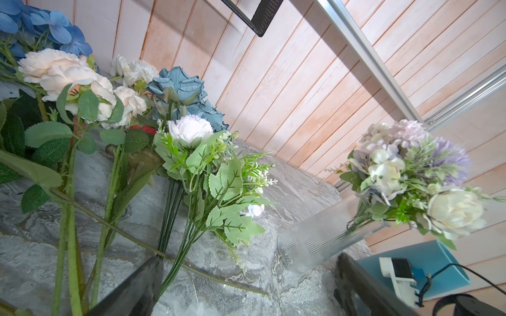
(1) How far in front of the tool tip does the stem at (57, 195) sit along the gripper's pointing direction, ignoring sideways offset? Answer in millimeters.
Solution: Estimated 97 mm.
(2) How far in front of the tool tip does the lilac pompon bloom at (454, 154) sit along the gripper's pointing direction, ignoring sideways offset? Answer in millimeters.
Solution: Estimated 123 mm.
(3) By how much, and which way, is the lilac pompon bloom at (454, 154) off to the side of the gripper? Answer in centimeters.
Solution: Around 24.1 cm right.
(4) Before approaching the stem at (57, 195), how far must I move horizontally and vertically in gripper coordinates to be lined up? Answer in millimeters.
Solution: Shift 204 mm left and 27 mm down.
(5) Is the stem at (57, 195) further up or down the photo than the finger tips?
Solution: The stem at (57, 195) is further up in the photo.
